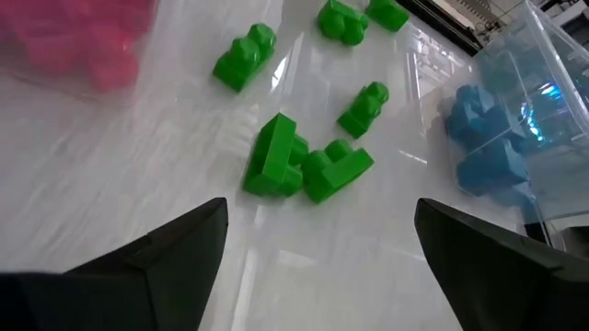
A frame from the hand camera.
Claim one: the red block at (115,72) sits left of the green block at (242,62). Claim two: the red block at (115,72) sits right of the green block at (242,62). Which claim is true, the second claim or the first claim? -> the first claim
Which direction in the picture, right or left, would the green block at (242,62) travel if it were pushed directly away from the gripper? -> left
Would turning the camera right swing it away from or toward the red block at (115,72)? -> away from
